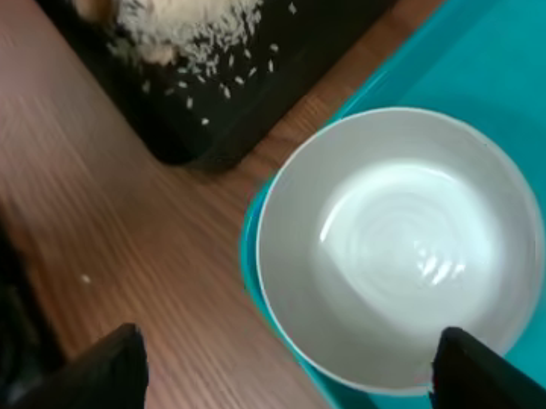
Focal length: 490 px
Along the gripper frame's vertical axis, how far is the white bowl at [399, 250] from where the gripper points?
Down 0.070 m
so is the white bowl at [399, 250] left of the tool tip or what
No
